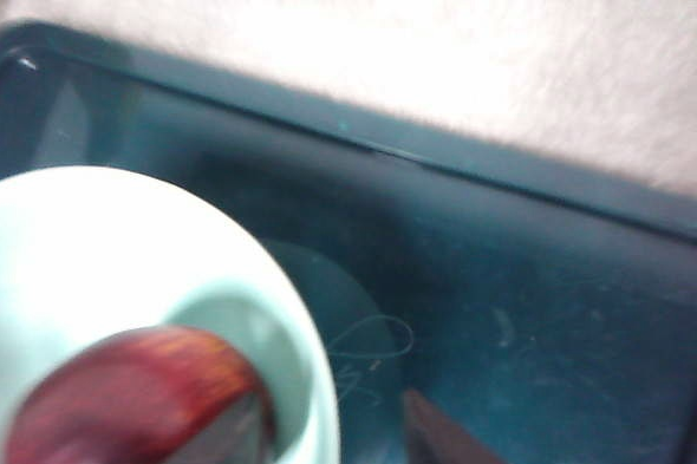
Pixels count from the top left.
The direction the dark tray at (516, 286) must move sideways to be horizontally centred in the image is left.
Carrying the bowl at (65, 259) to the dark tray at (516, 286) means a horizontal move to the right in the frame.
